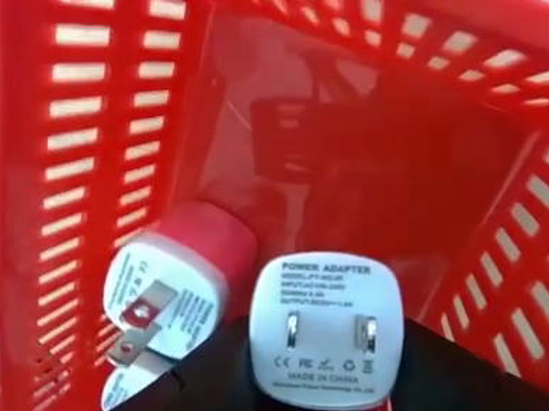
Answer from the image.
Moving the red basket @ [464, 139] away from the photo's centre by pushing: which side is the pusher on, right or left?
left
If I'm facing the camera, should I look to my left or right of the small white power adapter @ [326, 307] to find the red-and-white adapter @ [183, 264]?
right
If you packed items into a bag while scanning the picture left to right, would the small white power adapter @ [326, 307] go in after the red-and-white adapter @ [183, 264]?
yes
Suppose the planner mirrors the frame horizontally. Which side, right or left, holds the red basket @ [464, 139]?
left
